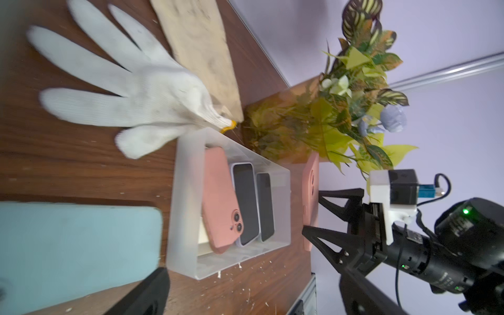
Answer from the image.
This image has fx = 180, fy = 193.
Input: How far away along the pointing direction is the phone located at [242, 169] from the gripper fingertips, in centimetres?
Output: 25.6
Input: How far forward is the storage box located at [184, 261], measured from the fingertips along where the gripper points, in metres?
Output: 0.082
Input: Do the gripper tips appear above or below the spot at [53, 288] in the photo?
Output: above
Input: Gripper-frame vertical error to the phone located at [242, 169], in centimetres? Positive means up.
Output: -8.1
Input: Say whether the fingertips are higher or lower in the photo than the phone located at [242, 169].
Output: lower
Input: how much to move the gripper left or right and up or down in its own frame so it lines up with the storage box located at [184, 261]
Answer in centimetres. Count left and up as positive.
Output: [8.3, -10.7]
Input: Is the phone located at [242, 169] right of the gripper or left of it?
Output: left
